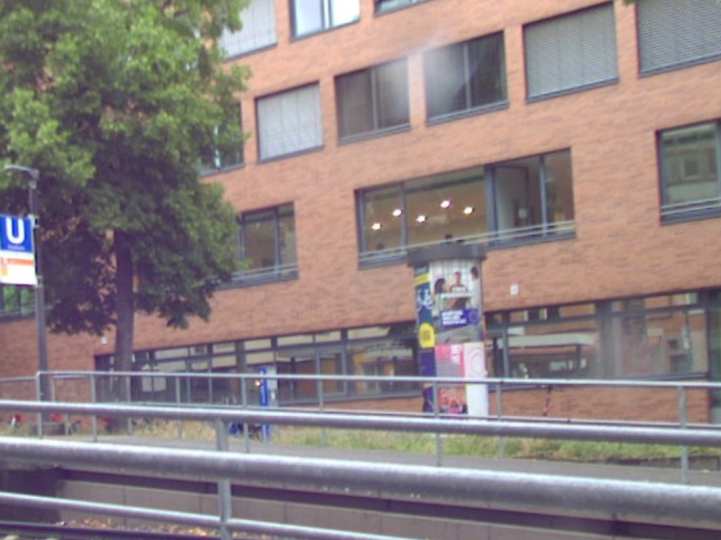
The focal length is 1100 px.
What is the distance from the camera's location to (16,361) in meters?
37.7

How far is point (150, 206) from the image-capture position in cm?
2234

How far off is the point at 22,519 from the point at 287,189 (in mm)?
19221

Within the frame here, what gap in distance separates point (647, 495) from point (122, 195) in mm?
14340

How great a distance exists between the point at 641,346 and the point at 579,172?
7.26m

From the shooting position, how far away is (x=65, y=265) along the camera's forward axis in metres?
25.2

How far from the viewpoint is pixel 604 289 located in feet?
93.3

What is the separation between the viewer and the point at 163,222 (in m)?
22.9

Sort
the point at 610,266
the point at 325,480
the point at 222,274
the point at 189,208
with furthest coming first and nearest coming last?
1. the point at 610,266
2. the point at 222,274
3. the point at 189,208
4. the point at 325,480

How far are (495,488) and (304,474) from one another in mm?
2199

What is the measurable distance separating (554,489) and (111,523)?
5.62 metres

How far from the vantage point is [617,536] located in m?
10.8

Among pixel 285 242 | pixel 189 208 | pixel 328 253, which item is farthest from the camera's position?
pixel 285 242

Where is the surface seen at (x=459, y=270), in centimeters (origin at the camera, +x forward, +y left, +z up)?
(2318, -191, -5)

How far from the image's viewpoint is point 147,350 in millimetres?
34892

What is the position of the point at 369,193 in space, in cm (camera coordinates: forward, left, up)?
(3212, -14, 207)

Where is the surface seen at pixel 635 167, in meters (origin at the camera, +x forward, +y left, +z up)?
(28.42, -6.33, 2.26)

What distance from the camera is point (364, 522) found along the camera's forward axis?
38.8 feet

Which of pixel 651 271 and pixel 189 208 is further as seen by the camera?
pixel 651 271

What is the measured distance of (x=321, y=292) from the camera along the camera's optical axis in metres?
32.0

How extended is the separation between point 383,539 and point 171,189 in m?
13.7

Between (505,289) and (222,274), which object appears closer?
(222,274)

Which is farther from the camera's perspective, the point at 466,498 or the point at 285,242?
the point at 285,242
